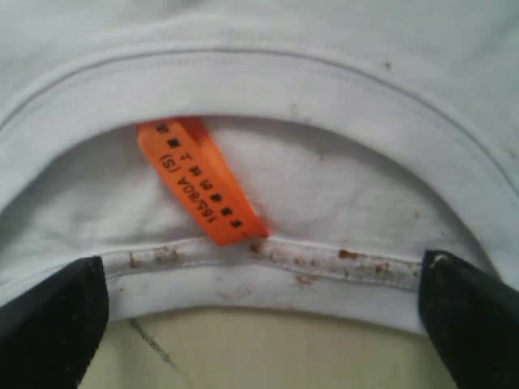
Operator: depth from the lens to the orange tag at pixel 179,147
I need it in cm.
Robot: Roughly 11.1 centimeters
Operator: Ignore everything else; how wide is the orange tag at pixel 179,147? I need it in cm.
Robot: Roughly 1.7 centimeters
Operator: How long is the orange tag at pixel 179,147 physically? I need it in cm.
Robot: Roughly 4.1 centimeters
